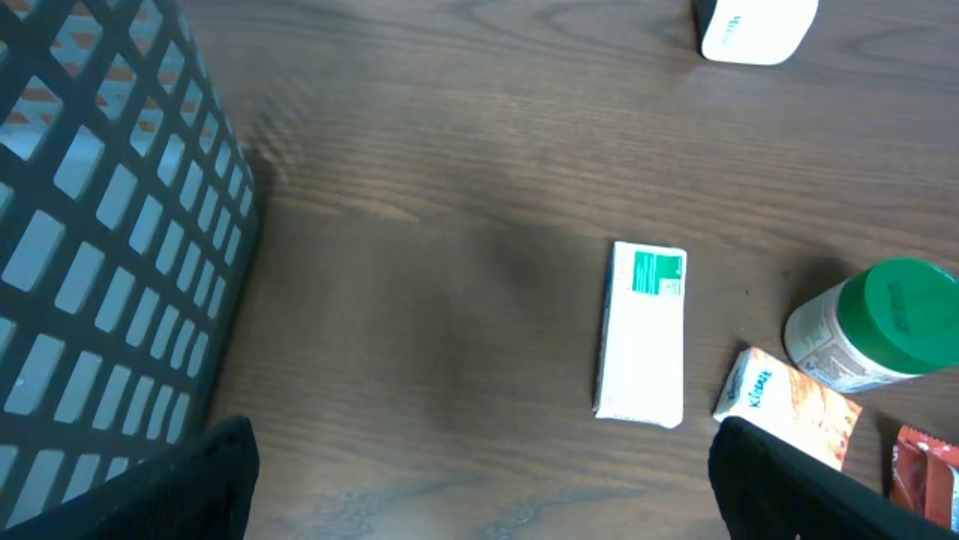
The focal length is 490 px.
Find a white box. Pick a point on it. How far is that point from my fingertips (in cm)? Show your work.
Where the fingertips would meet: at (477, 443), depth ≈ 9.5 cm
White box: at (640, 354), depth ≈ 31.5 cm
Ahead = object depth - fingertip depth = 31.5 - 9.5 = 22.0 cm
Right of the fingertips ≈ 10.3 cm
Down from the fingertips ≈ 2.1 cm
Distance = √(ahead² + right² + down²) = √(22.0² + 10.3² + 2.1²) = 24.4 cm
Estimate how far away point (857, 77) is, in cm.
45.7
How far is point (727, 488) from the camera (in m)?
0.09
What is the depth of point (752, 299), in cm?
36.1
